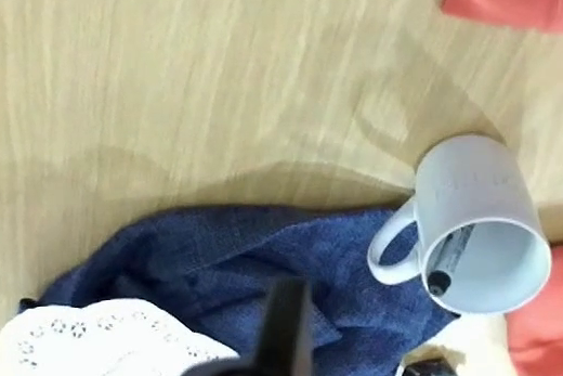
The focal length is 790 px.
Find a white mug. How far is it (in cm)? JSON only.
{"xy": [479, 260], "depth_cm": 60.9}
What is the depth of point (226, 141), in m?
0.62
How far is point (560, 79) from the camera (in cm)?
59.6
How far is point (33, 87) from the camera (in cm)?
59.2
